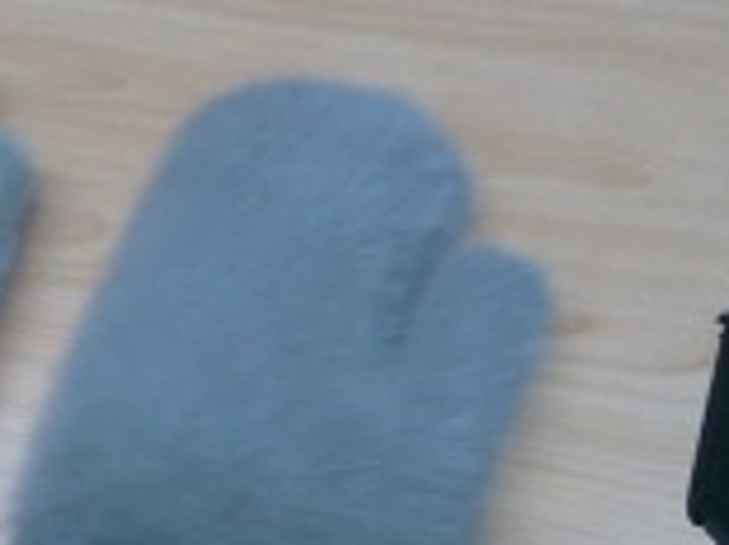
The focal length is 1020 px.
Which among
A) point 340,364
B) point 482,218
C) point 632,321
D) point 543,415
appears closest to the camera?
point 340,364

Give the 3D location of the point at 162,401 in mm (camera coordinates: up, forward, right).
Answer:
(-27, 211, -43)

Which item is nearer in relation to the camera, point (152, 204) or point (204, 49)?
point (152, 204)

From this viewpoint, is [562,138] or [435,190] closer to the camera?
[435,190]

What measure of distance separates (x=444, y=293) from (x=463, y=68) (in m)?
0.117

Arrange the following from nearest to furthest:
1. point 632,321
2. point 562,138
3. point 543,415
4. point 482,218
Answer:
1. point 543,415
2. point 632,321
3. point 482,218
4. point 562,138

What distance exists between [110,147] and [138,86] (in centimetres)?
3.0

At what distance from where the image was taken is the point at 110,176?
299 mm

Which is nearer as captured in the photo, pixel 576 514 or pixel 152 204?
pixel 576 514

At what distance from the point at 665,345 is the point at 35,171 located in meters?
0.181

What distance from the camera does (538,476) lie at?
0.799 feet

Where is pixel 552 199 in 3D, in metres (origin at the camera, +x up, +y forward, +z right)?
(0.020, 0.305, 0.051)

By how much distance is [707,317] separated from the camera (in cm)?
28.0

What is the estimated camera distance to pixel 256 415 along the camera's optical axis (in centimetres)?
21.3

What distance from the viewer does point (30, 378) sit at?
0.816 feet

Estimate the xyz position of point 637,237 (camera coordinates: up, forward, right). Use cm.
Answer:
(0.9, 29.7, 7.2)

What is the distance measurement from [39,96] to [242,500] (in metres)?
0.179

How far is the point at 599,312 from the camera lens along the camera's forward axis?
10.95 inches

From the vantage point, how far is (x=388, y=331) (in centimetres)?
24.0

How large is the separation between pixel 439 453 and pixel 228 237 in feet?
0.236

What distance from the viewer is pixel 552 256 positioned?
290 mm

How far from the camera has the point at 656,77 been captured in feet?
1.132

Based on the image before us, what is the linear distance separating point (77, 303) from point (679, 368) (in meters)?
0.153
